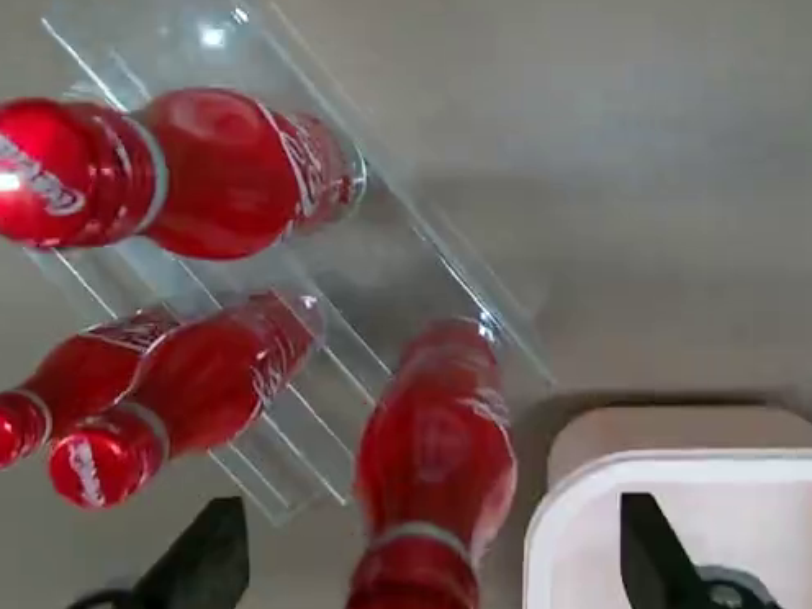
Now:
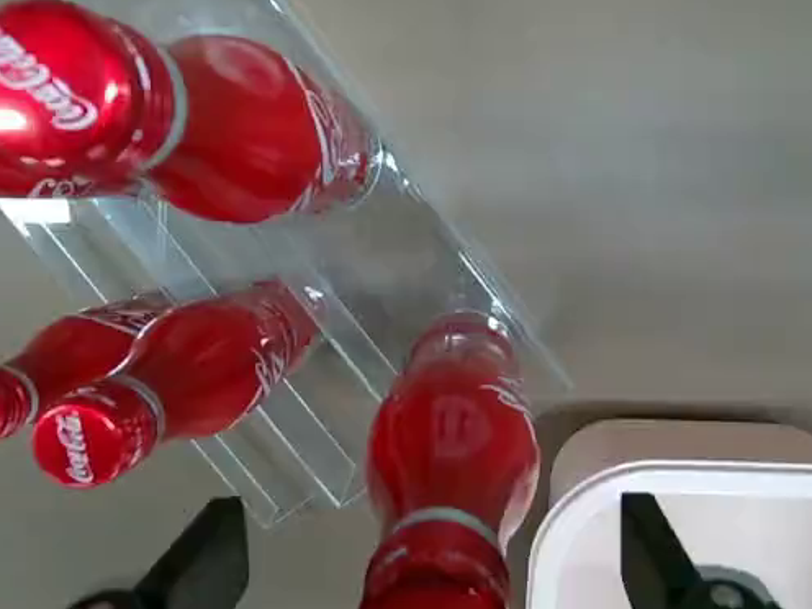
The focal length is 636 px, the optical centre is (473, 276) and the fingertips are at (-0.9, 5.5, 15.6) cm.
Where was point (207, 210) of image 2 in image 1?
[196, 252]
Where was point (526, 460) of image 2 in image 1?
[500, 470]
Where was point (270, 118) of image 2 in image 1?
[247, 165]
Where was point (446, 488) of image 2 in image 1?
[423, 502]
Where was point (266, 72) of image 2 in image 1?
[239, 122]
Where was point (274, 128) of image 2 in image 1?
[251, 173]
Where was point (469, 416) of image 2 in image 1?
[447, 429]
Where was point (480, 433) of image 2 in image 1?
[457, 445]
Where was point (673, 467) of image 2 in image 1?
[665, 456]
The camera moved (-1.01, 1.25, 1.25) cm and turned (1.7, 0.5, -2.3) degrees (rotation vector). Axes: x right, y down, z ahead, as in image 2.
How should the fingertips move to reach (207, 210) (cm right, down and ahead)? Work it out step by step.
In image 1: (196, 252)
Lens distortion: small
Corrected for the turn = (196, 252) rotated by (-1.7, -0.5, 2.3) degrees = (190, 260)
Parallax in y = 260 - 210 = 50 px
Pixels from centre = 260 - 276 = -16 px
Depth = (focal length * move down - pixels from centre * move ahead) / parallax = (636 * 1.25 - (-16) * 1.25) / 50 = (795 - (-20)) / 50 = 815 / 50 = 16.3 cm
Right of the camera = (x - centre x) * depth / focal length = (207 - 473) * 16.3 / 636 = -6.8 cm
Down from the camera = (y - centre y) * depth / focal length = (210 - 276) * 16.3 / 636 = -1.7 cm
Offset = (right, down, depth) - fingertips = (-6.8, -1.7, 16.3) - (-0.9, 5.5, 15.6) = (-5.9, -7.2, 0.7) cm
Is that point where the fingertips would close? no
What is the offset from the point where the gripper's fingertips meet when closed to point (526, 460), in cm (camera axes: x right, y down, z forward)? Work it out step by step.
In image 1: (500, 470)
Lens distortion: small
Corrected for the turn = (500, 470) rotated by (-1.7, -0.5, 2.3) degrees = (486, 492)
Parallax in x = 486 - 526 = -40 px
Pixels from centre = 486 - 473 = 13 px
Depth = (focal length * move right - pixels from centre * move ahead) / parallax = (636 * (-1.01) - 13 * 1.25) / (-40) = (-642.36 - 16.25) / (-40) = -658.61 / (-40) = 16.5 cm
Right of the camera = (x - centre x) * depth / focal length = (526 - 473) * 16.5 / 636 = 1.4 cm
Down from the camera = (y - centre y) * depth / focal length = (460 - 276) * 16.5 / 636 = 4.8 cm
Offset = (right, down, depth) - fingertips = (1.4, 4.8, 16.5) - (-0.9, 5.5, 15.6) = (2.3, -0.7, 0.9) cm
Is that point where the fingertips would close? maybe
